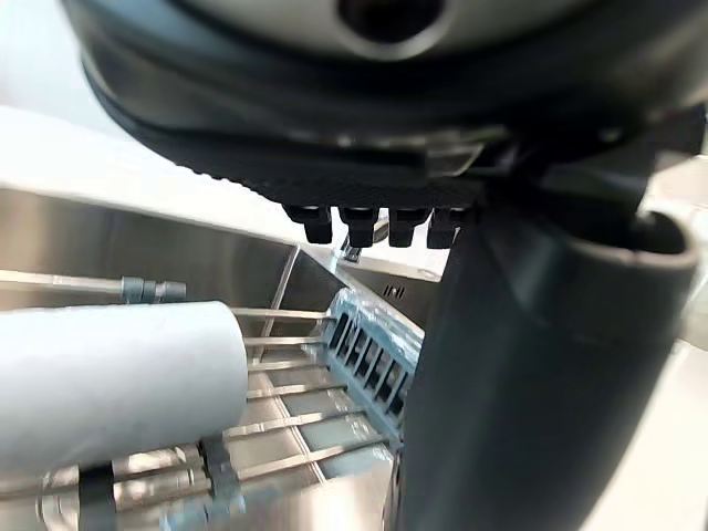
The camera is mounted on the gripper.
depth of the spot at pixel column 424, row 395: 68 mm
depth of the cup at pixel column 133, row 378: 156 mm
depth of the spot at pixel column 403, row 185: 57 mm
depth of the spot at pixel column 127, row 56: 41 mm
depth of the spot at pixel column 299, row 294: 459 mm
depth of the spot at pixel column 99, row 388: 149 mm
